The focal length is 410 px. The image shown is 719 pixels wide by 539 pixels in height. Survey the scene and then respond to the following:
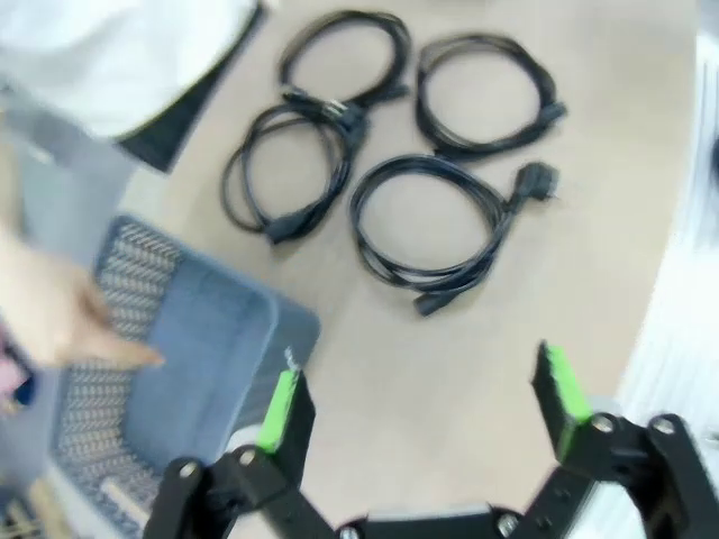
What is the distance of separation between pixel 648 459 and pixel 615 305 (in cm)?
32.3

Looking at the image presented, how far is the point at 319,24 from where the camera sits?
1.547 ft

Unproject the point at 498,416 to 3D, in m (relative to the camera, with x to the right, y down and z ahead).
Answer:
(0.132, 0.135, 0.361)

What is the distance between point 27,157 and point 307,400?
313.1cm

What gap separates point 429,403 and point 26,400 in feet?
8.208

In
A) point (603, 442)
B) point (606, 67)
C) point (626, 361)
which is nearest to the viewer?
point (603, 442)

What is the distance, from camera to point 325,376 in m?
0.408

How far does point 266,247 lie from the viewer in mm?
447

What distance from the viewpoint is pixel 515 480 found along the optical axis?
0.345m

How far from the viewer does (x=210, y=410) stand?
43.0cm

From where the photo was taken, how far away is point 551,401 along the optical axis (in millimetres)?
114

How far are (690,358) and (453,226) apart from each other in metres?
0.365

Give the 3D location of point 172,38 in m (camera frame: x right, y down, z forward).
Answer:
(-0.248, -0.312, 0.432)

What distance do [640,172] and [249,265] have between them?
450 mm

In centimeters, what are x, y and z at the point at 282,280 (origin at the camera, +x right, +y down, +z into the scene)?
(-8.5, 0.5, 43.6)

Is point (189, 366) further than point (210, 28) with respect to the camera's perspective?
No

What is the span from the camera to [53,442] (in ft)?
1.146

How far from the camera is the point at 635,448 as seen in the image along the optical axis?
0.081 m

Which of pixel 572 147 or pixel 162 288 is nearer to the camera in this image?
pixel 572 147

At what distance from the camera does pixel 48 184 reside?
1.941 m

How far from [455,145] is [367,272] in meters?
0.160

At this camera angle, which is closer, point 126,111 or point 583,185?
point 583,185

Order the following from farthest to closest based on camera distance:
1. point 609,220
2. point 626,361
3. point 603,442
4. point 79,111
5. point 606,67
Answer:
1. point 79,111
2. point 606,67
3. point 609,220
4. point 626,361
5. point 603,442
